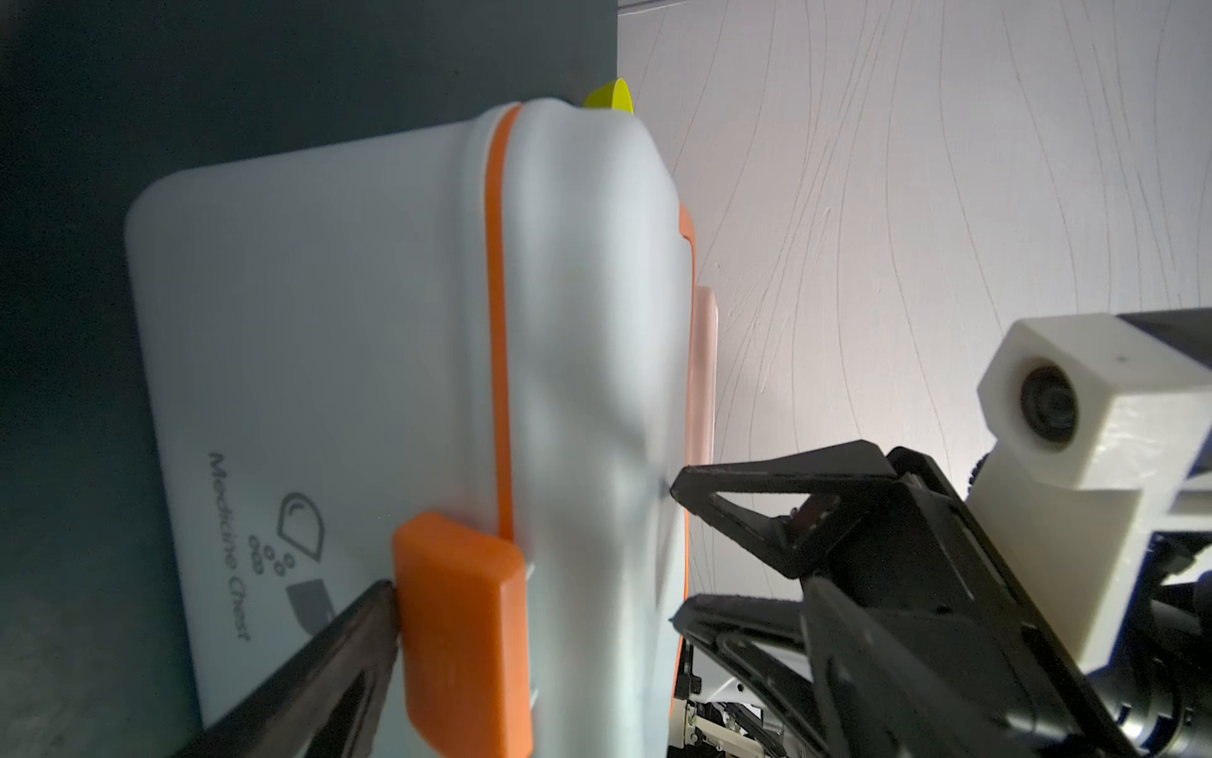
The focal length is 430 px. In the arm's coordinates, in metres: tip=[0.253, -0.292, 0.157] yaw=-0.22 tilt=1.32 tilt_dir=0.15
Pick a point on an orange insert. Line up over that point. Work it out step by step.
Orange insert: pixel (461, 572)
Going straight down, the gripper lands at: (600, 608)
Offset right in the image ≈ -0.020 m
Offset up in the image ≈ 0.015 m
Image right, in the arm's axes = (cos(yaw), sin(yaw)) = (cos(-0.22), sin(-0.22)) = (0.976, -0.218)
Image up, in the arm's axes = (-sin(yaw), cos(yaw)) = (0.218, 0.976)
Move = offset right · image right + offset up · image up = -0.020 · (0.976, -0.218) + 0.015 · (0.218, 0.976) = (-0.016, 0.019) m
New position = tip + move = (0.253, -0.292) + (-0.016, 0.019) = (0.237, -0.273) m
Distance to move = √((-0.016)² + 0.019²) = 0.025 m
Lined up before moving (within 0.02 m)? 0.025 ≥ 0.02, so no
